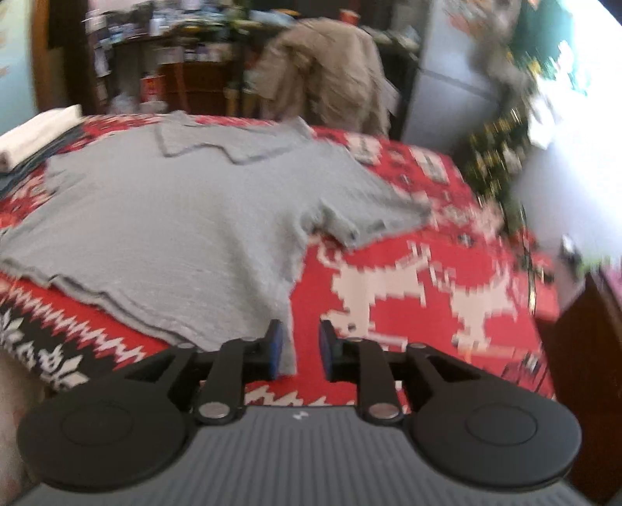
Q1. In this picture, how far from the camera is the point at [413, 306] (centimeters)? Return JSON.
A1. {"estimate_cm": 23.1}

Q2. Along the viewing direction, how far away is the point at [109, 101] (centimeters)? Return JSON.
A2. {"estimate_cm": 163.1}

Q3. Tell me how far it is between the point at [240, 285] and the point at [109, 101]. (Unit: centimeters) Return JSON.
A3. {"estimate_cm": 236.1}

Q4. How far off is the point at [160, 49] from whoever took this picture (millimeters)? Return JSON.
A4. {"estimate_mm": 1421}

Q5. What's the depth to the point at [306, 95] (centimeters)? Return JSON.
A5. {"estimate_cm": 107.9}

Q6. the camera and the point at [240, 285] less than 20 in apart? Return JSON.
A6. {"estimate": true}

